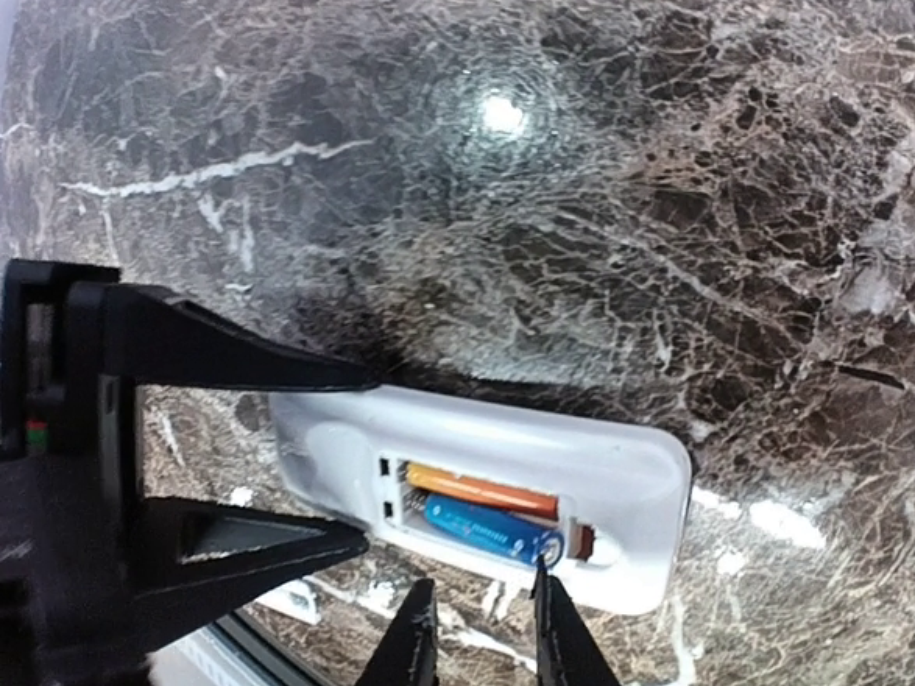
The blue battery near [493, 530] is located 31 millimetres from the end effector's fingertips.
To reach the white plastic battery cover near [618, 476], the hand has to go right.
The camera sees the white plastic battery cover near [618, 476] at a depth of 111 millimetres.
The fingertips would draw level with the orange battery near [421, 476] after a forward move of 44 millimetres.
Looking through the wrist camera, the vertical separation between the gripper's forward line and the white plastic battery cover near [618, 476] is 10 millimetres up.
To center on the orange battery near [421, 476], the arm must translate left.
